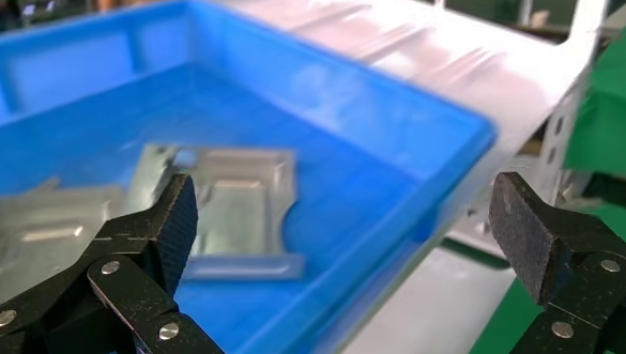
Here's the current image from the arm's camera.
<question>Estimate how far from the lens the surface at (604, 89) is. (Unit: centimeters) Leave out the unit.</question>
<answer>117</answer>
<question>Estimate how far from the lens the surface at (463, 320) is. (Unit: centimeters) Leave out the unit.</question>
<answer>72</answer>
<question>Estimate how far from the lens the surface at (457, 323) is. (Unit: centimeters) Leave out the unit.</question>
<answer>72</answer>
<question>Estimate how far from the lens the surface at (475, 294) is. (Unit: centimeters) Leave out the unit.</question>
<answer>76</answer>
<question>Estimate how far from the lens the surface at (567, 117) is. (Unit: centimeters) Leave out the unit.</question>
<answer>123</answer>
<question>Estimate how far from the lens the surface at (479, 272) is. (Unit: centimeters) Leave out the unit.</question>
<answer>80</answer>
